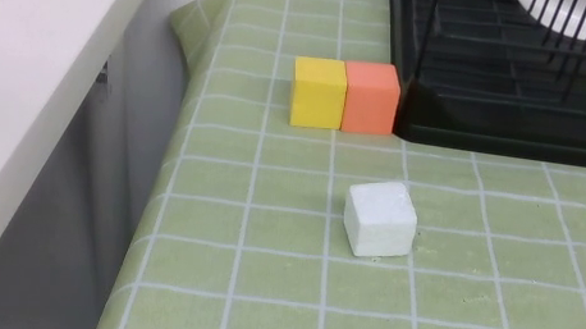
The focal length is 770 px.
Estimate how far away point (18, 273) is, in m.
1.000
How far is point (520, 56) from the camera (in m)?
0.606
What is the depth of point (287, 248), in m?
0.427
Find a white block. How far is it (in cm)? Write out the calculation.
Pixel: (378, 218)
Opposite edges: (344, 221), (416, 217)
Span in pixels = sqrt((416 - 344)**2 + (221 - 217)**2) = 72 px
Actual span ~ 4.1 cm
Depth = focal length * actual span / span in pixels = 770 * 4.1 / 72 = 43.8 cm
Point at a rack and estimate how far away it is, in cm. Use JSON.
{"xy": [500, 83], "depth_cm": 56.4}
